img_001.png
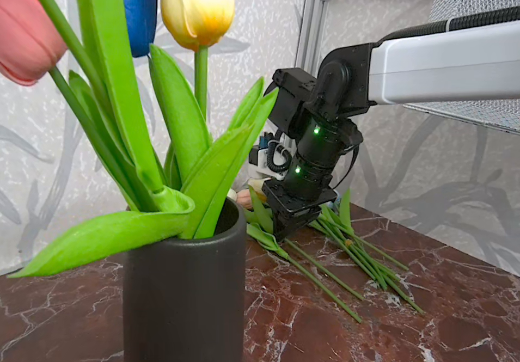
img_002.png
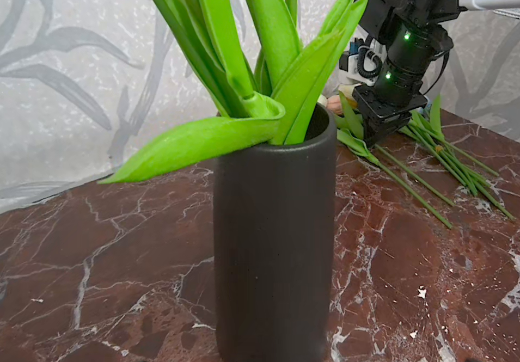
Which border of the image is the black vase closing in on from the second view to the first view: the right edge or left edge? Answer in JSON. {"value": "left edge"}
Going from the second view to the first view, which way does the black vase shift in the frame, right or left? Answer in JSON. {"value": "left"}
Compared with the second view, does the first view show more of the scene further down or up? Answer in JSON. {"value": "up"}
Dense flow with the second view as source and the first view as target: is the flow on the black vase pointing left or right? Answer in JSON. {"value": "left"}
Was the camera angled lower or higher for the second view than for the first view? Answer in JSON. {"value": "lower"}
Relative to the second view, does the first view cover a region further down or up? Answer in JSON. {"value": "up"}
